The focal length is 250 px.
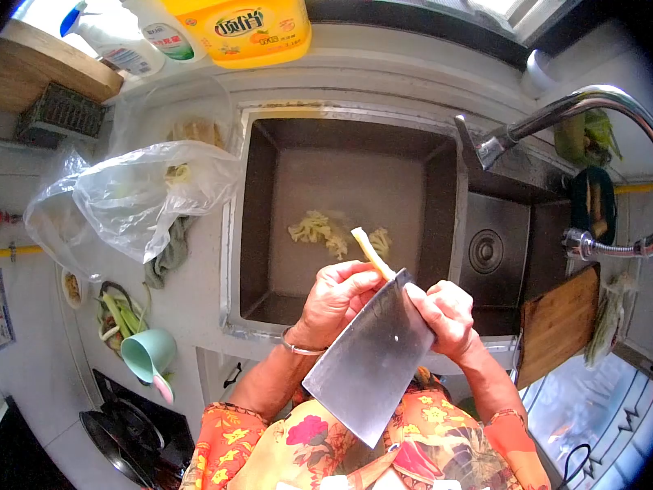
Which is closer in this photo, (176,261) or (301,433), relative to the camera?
(301,433)

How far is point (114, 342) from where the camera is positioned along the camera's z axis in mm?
407

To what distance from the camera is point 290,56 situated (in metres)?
0.293

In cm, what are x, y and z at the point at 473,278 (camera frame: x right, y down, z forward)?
(37.4, 8.0, 56.0)

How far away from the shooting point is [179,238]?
404mm

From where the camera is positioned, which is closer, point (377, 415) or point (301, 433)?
point (377, 415)

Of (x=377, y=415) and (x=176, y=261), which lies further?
(x=176, y=261)

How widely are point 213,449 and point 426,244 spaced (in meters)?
0.557

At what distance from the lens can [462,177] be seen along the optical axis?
1.246ft

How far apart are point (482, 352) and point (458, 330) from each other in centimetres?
9.8

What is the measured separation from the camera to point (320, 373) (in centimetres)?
14.7

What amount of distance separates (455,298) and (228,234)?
36.6cm

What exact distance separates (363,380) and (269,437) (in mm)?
138

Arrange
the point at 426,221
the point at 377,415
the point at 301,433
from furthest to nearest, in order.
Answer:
1. the point at 426,221
2. the point at 301,433
3. the point at 377,415

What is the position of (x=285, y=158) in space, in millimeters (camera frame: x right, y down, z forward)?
(-93, -200, 555)

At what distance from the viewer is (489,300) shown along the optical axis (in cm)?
55.7

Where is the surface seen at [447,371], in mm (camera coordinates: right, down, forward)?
(256, 257, 433)

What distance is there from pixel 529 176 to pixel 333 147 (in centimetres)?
43.8

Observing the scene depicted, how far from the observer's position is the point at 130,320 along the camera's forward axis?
0.434 meters

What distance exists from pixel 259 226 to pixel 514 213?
0.660 m

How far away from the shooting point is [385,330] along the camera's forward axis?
20.6cm

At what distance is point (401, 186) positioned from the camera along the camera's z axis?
544 millimetres

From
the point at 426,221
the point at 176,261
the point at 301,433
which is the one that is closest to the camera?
the point at 301,433
